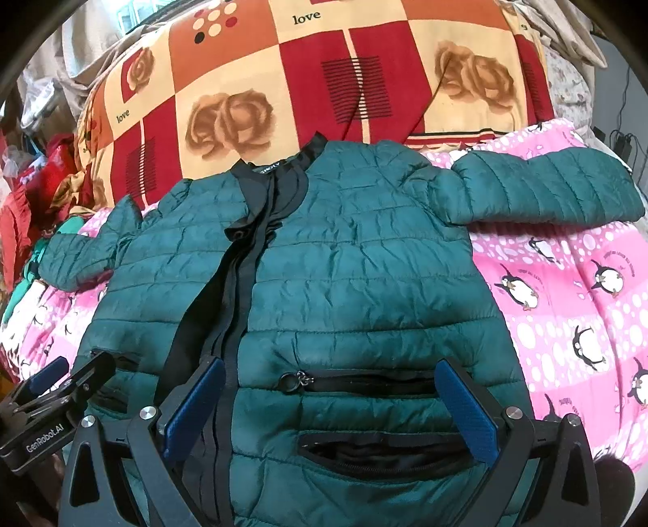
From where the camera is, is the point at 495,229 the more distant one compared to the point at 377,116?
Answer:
No.
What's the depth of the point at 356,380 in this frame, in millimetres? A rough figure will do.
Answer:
145 mm.
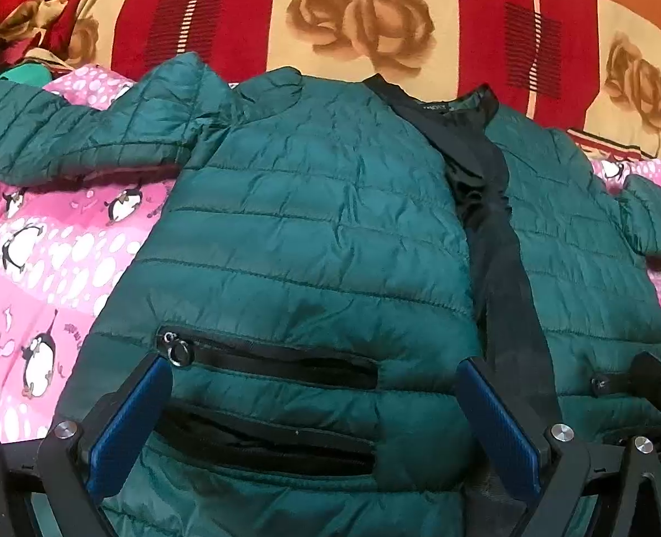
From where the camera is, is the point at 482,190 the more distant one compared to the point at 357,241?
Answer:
Yes.
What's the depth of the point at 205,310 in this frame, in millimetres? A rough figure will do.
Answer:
165 mm.
